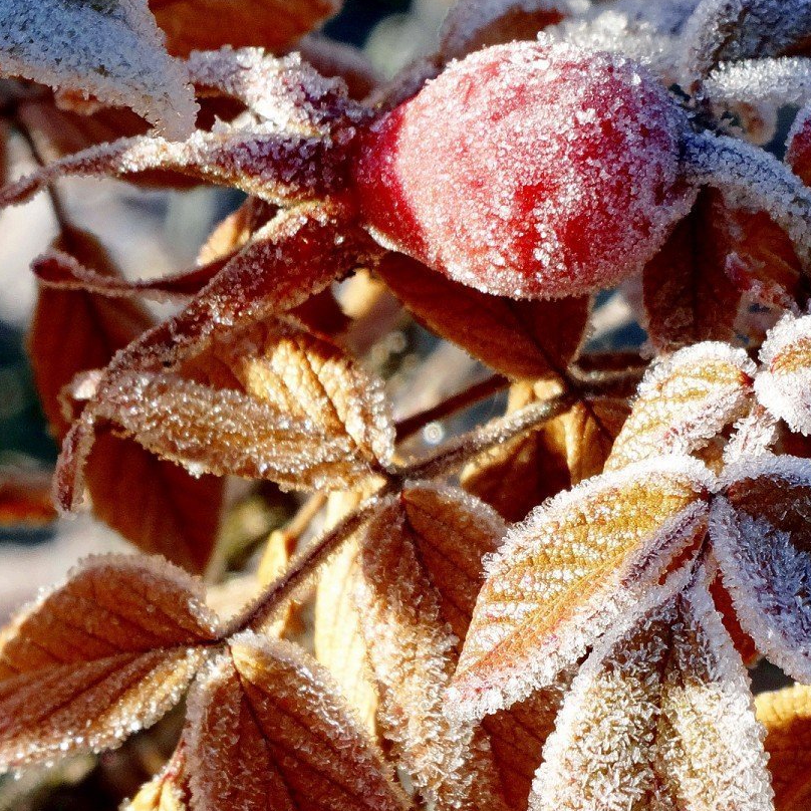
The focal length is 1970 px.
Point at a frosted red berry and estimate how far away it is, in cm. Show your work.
Position in the image: (530, 170)
Edges: (359, 184), (678, 161)
Span in pixels = sqrt((678 - 359)^2 + (184 - 161)^2) = 320 px
True span ≈ 2.0 cm
Distance from the camera = focal length * true span / span in pixels = 1970 * 2.0 / 320 = 12.3 cm
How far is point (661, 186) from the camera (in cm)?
12.6
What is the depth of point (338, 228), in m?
0.133
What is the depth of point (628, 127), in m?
0.124
